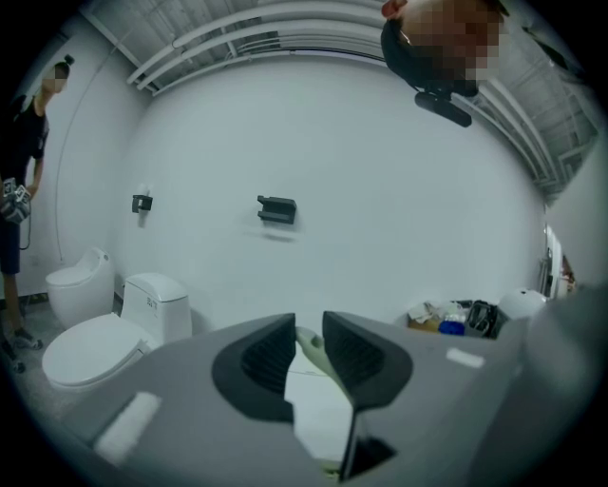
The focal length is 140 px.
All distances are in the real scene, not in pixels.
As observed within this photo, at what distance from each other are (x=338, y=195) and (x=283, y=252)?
39.9cm

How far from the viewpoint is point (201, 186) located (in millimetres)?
741

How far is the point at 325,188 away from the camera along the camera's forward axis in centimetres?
69.5

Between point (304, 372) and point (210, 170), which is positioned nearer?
point (304, 372)

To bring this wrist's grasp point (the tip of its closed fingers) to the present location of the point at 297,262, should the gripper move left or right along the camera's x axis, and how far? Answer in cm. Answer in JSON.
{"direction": "left", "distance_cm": 5.2}

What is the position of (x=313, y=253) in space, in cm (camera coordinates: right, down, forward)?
(3.6, 5.1, 69.8)

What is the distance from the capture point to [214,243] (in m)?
0.733

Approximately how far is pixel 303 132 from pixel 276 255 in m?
0.705

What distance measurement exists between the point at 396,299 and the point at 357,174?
27.32 inches

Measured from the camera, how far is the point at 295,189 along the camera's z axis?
0.704m

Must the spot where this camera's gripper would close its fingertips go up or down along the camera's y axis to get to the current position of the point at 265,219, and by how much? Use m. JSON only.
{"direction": "up", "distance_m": 0.173}

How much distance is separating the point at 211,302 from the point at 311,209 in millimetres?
794

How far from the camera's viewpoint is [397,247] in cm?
67.0

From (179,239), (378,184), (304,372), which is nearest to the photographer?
(304,372)

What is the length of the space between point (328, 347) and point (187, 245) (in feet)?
3.281

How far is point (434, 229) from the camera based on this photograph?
65.3 centimetres

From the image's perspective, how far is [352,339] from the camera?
0.246 feet

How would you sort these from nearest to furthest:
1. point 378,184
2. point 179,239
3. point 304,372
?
point 304,372
point 378,184
point 179,239

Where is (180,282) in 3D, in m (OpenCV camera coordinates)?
(-0.825, 0.256, 0.747)

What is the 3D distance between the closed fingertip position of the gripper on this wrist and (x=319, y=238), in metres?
0.595

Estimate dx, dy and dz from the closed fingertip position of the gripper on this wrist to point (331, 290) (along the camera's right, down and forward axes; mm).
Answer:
(114, 184, 581)

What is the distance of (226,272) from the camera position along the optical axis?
726 mm

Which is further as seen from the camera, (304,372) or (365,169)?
(365,169)

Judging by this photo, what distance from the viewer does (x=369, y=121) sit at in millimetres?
677

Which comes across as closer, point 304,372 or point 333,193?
point 304,372

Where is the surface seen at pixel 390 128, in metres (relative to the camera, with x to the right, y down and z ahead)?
(0.520, -0.706, 0.669)

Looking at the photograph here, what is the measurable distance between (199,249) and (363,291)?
3.134ft
